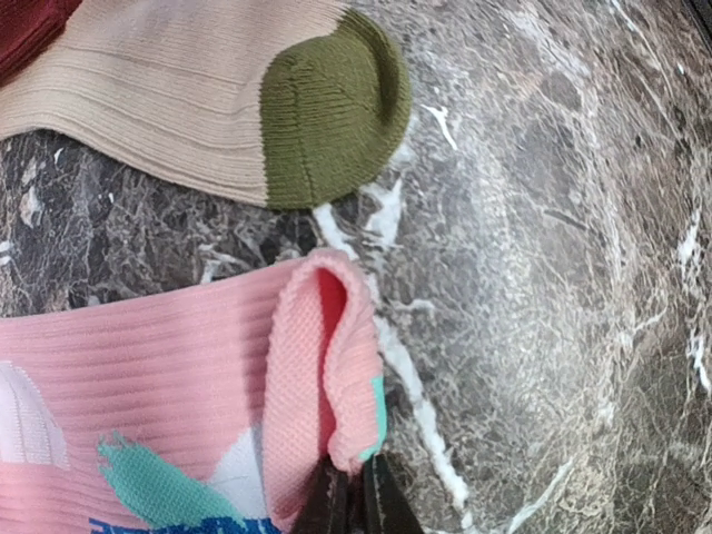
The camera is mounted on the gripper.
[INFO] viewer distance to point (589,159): 0.11 meters
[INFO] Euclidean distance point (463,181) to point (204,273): 0.08 meters
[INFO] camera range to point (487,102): 0.11 meters
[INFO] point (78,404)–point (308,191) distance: 0.10 meters
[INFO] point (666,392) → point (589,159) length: 0.09 meters
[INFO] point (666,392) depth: 0.10 meters
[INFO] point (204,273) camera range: 0.11 meters
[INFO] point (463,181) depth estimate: 0.11 meters
